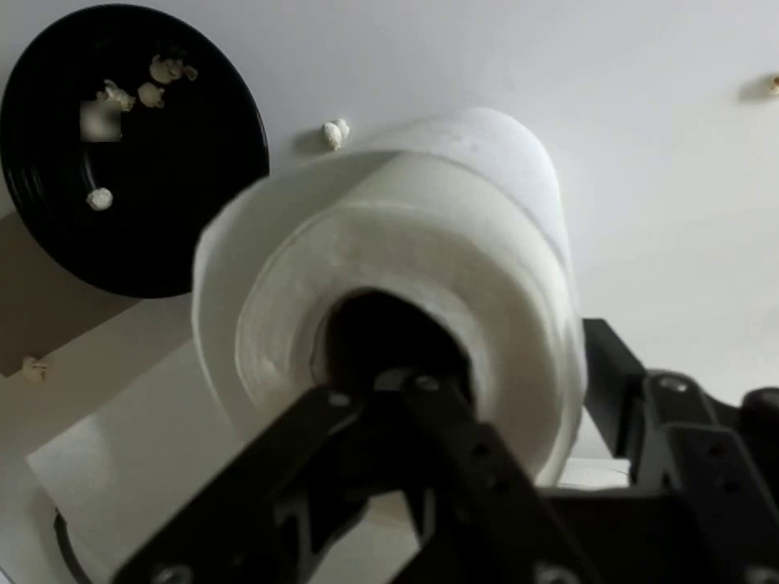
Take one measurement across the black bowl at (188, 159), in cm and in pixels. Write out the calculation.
Physical size ~ 17.9 cm
Opposite edges: (51, 255), (198, 32)
Size in pixels = sqrt((198 - 51)**2 + (255 - 32)**2) = 267 px
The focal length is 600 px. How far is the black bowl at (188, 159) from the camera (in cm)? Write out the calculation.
Distance = focal length * physical size / size in pixels = 600 * 17.9 / 267 = 40.2 cm
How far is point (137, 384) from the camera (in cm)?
47.4
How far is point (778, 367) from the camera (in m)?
0.405
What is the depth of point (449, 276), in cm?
14.6
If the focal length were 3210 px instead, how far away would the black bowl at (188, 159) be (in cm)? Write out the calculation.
Distance = focal length * physical size / size in pixels = 3210 * 17.9 / 267 = 215.2 cm
